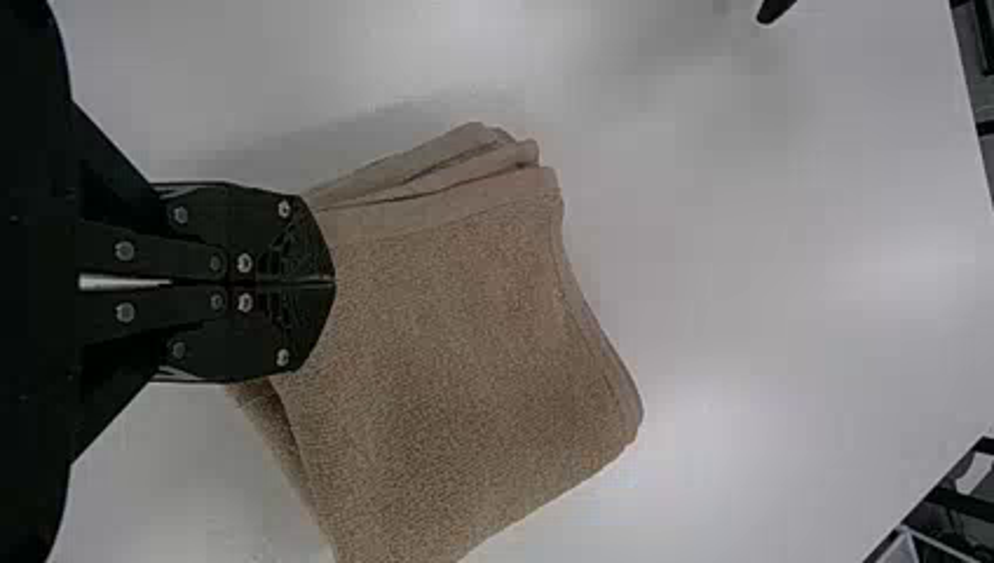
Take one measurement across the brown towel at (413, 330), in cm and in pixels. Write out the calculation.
Real size ≈ 18.0 cm
Opposite edges: (347, 178), (499, 529)
Size in pixels = √((499 − 347)² + (529 − 178)²) = 382 px
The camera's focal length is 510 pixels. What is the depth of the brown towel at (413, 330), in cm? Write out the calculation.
Distance = focal length × real size ÷ size in pixels = 510 × 18.0 ÷ 382 = 24.0 cm
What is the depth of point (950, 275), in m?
0.491
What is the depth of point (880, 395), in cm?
44.5
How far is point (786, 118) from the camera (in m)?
0.396
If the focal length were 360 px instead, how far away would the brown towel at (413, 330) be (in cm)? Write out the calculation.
Distance = focal length × real size ÷ size in pixels = 360 × 18.0 ÷ 382 = 17.0 cm
